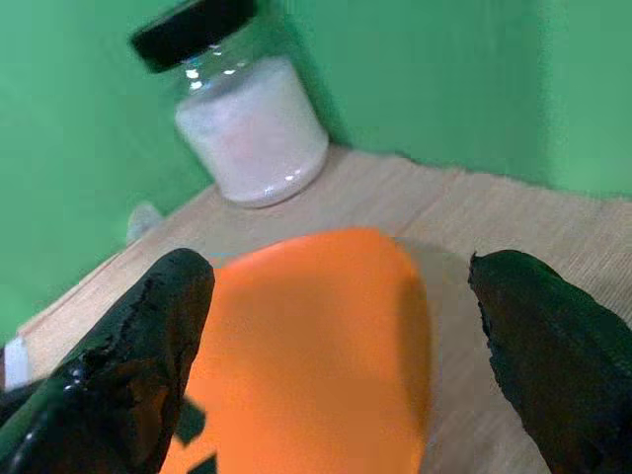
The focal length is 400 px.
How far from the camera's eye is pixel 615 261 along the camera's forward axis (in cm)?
18.5

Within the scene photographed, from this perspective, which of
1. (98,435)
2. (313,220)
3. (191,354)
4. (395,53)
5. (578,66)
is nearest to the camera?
(98,435)

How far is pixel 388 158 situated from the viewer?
1.055 ft

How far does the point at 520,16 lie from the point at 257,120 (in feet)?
0.61

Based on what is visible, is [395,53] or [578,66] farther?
[395,53]

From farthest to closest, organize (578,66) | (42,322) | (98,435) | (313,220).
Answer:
(42,322) → (313,220) → (578,66) → (98,435)

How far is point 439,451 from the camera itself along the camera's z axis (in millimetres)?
154

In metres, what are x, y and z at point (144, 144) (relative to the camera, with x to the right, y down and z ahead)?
(-0.161, -0.081, 0.371)

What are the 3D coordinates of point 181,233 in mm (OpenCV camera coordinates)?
(-127, 2, 372)

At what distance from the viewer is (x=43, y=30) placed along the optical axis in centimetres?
31.0

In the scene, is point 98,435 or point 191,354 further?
point 191,354

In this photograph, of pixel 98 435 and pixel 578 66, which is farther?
pixel 578 66

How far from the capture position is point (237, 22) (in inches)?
10.85

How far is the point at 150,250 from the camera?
1.223 feet

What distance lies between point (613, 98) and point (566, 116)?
2.2 cm

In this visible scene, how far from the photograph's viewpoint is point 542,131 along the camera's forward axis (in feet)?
0.68

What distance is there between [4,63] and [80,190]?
0.357 ft

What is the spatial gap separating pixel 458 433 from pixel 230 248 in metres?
0.22

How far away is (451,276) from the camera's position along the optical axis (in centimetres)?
21.5

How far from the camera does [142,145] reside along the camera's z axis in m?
0.37

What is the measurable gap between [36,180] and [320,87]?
25.5cm

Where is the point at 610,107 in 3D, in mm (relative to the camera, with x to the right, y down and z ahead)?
(129, -55, 175)

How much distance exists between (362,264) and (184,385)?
162 mm
